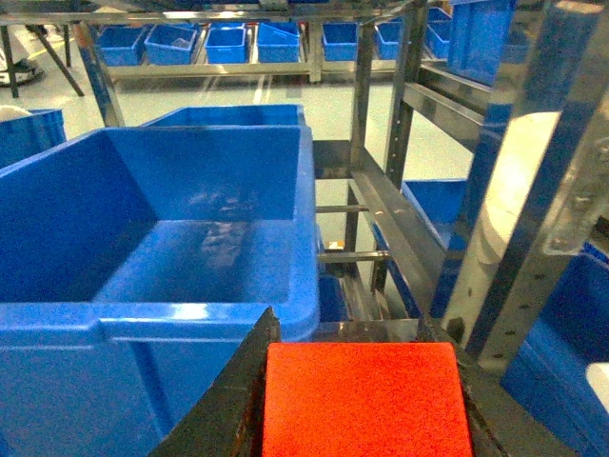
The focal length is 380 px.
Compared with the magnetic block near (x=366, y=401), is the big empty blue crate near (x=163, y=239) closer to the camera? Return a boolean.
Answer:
False
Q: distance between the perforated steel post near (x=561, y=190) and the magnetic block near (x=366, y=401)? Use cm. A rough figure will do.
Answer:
Going straight from the perforated steel post near (x=561, y=190) to the magnetic block near (x=366, y=401) covers 38 centimeters.
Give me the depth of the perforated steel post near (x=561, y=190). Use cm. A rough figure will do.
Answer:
The perforated steel post near (x=561, y=190) sits 36 centimeters from the camera.
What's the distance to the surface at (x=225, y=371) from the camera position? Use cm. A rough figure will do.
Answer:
The camera sees the surface at (x=225, y=371) at a depth of 7 centimeters.
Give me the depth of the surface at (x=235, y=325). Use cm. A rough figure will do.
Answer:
The depth of the surface at (x=235, y=325) is 20 centimeters.
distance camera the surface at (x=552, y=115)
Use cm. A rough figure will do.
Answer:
The depth of the surface at (x=552, y=115) is 28 centimeters.
